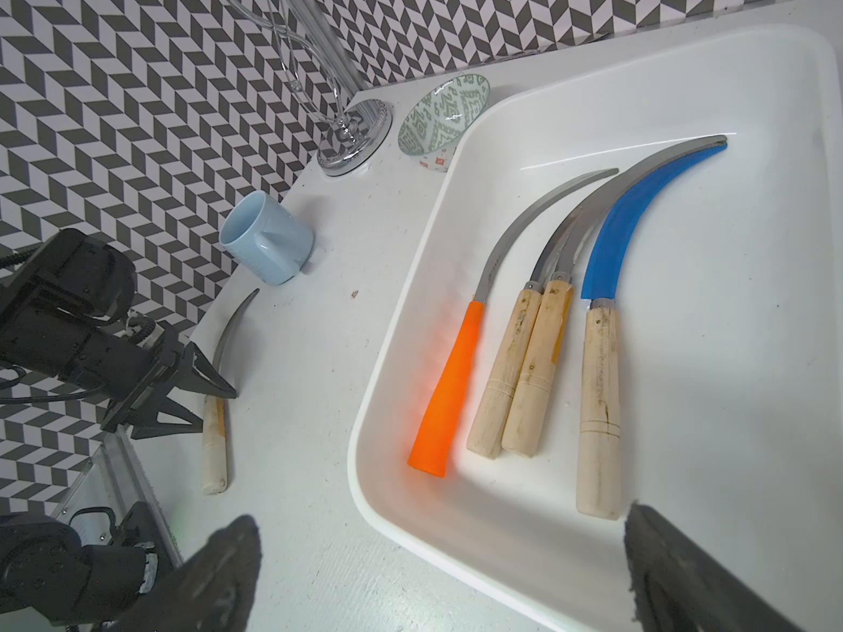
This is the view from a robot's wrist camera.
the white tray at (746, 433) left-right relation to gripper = right
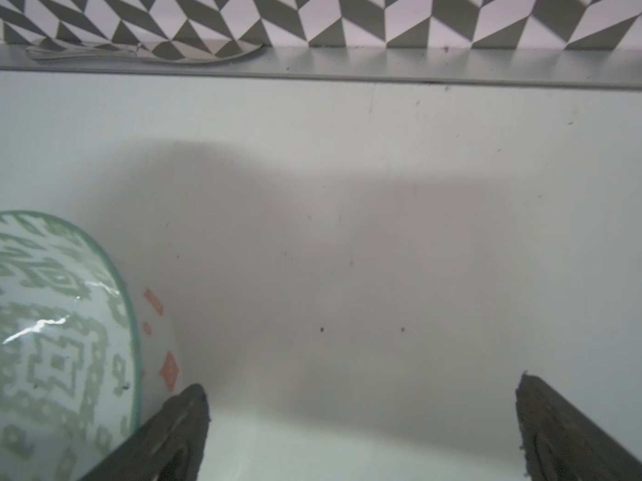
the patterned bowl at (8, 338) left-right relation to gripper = left
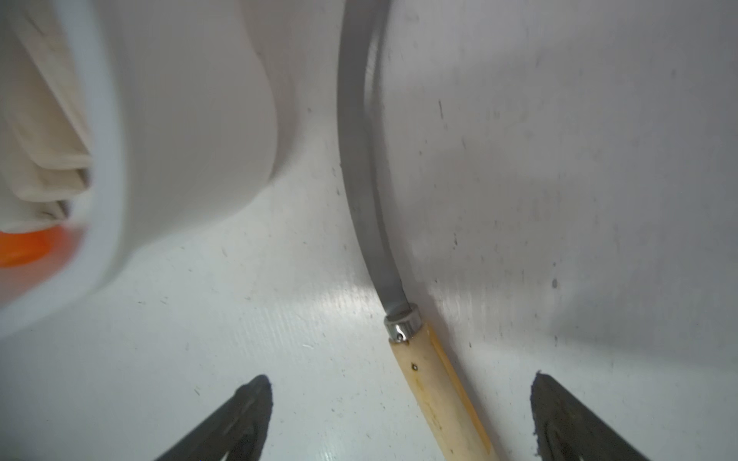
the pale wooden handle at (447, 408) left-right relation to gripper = right
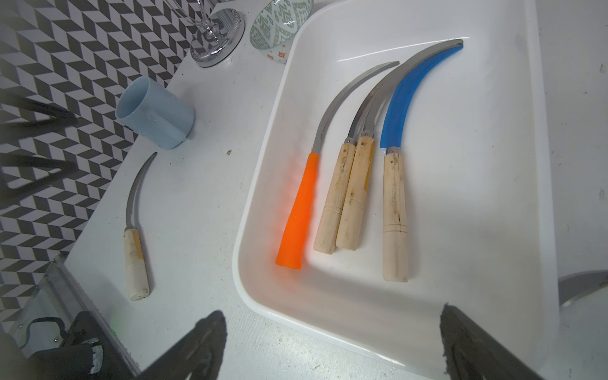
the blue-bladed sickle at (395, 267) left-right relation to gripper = right
